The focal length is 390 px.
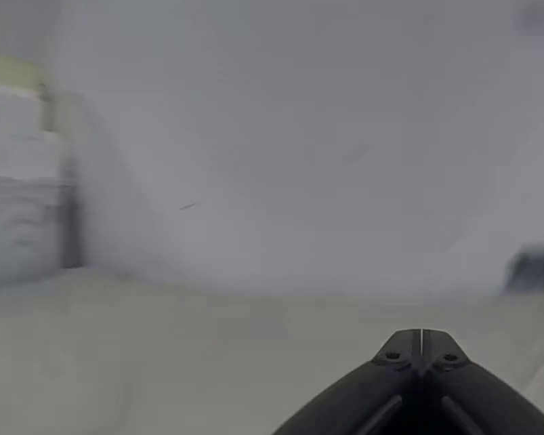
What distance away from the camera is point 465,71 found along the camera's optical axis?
1168mm

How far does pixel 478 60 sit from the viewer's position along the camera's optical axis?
1150mm

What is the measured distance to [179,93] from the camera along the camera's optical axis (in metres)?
1.505

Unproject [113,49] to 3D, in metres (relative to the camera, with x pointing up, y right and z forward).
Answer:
(0.701, -0.778, 1.612)

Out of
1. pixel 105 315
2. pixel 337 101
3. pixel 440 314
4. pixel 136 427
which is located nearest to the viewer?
pixel 136 427

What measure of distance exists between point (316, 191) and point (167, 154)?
619mm

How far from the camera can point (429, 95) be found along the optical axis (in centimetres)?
121.4

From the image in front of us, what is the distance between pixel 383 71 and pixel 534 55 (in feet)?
1.915

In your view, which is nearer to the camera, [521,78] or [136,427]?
[136,427]

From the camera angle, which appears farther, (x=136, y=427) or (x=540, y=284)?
(x=540, y=284)

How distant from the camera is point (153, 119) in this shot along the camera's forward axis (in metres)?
1.543

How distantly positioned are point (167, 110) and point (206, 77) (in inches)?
8.17

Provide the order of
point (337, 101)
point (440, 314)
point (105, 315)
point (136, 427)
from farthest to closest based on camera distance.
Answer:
point (337, 101) > point (440, 314) > point (105, 315) > point (136, 427)

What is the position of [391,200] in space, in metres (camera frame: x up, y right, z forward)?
(0.057, 0.405, 1.274)

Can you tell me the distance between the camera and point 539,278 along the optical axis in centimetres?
113.0

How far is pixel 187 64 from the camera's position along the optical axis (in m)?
1.491

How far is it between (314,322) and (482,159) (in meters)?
0.790

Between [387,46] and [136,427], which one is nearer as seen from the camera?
[136,427]

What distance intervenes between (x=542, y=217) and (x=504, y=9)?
820 mm

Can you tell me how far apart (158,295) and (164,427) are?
0.765m

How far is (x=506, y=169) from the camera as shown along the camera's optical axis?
114.8 cm

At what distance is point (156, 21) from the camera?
153.8 centimetres

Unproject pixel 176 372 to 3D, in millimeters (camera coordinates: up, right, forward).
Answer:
(-316, -218, 778)
